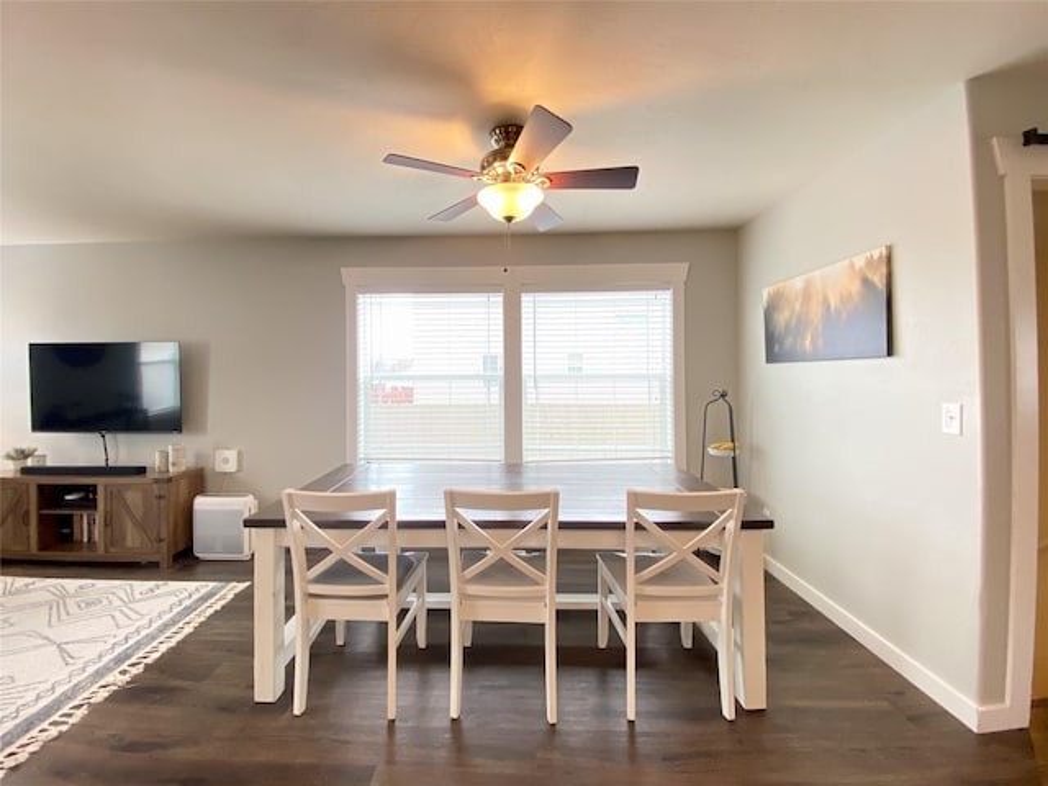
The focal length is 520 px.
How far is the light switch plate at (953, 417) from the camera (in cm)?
203.9
